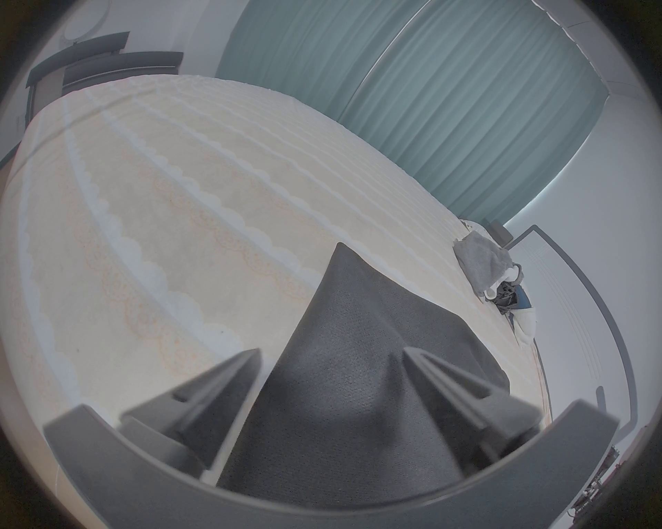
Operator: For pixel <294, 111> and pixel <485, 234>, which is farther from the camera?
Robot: pixel <485, 234>
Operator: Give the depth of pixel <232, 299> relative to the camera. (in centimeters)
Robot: 9.7
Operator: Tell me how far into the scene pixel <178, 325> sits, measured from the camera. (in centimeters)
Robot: 7.2
